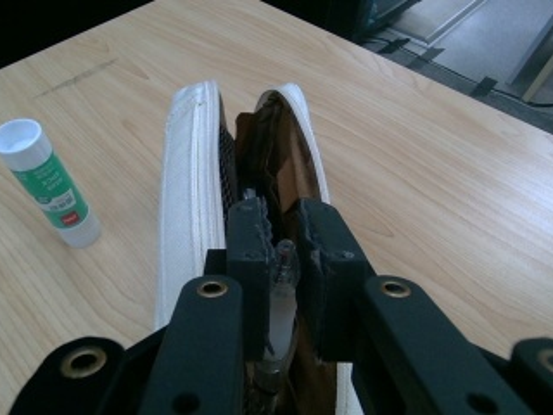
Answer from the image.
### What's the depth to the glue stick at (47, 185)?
Depth: 20.0 centimeters.

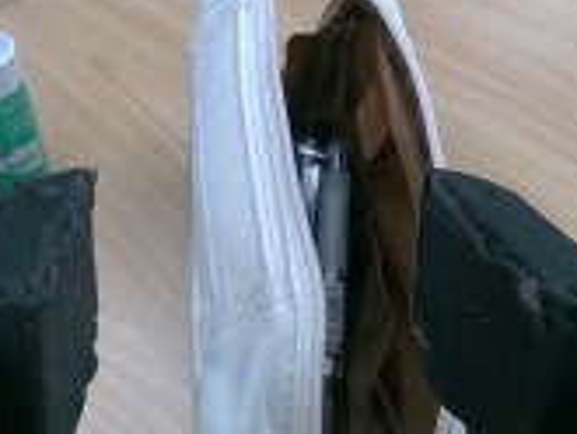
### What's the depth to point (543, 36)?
Depth: 42.6 centimeters.

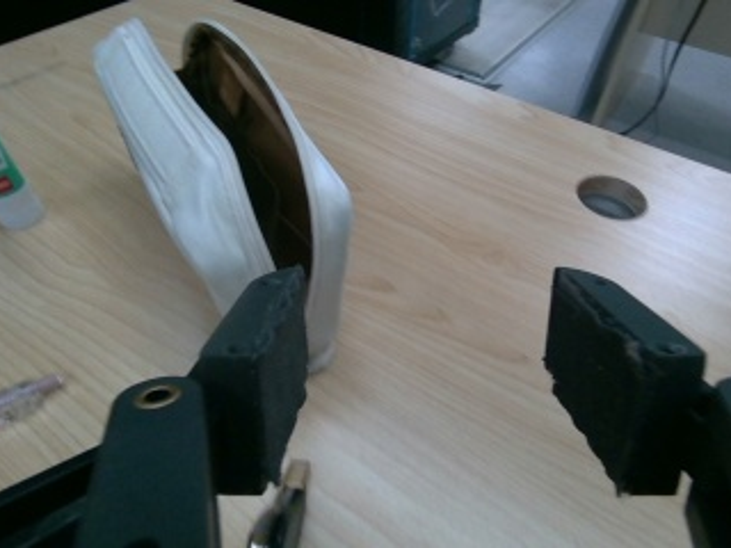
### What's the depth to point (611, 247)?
Depth: 31.3 centimeters.

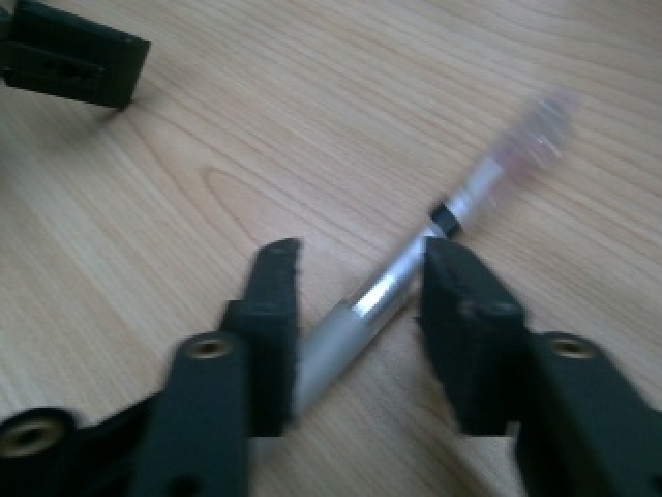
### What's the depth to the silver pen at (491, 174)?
Depth: 13.0 centimeters.

